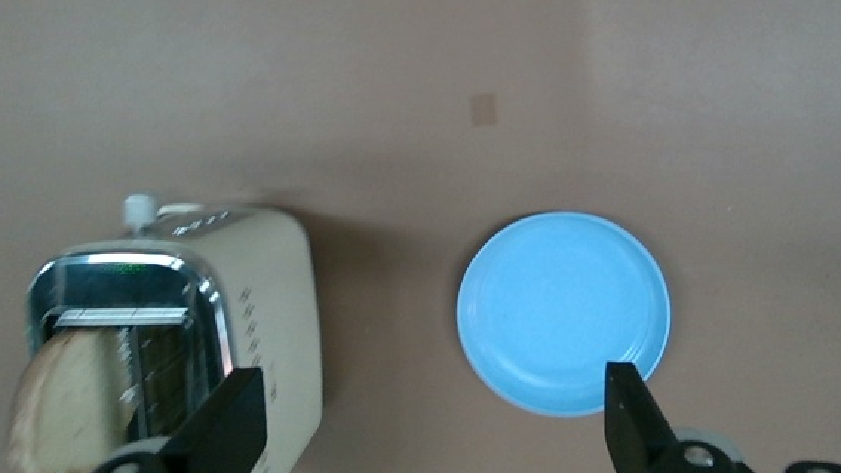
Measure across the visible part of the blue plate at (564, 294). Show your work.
Physical span ≈ 20.0 cm
Edges: (476, 370), (649, 252)
Span in pixels = √((649 - 476)² + (370 - 252)²) = 209 px
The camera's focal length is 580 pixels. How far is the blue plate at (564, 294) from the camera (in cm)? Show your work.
Depth = focal length · physical span / span in pixels = 580 · 20.0 / 209 = 55.5 cm
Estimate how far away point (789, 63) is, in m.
0.519
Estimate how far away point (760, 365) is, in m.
0.550
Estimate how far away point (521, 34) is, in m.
0.536
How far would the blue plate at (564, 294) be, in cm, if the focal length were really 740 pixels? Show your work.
Depth = focal length · physical span / span in pixels = 740 · 20.0 / 209 = 70.8 cm
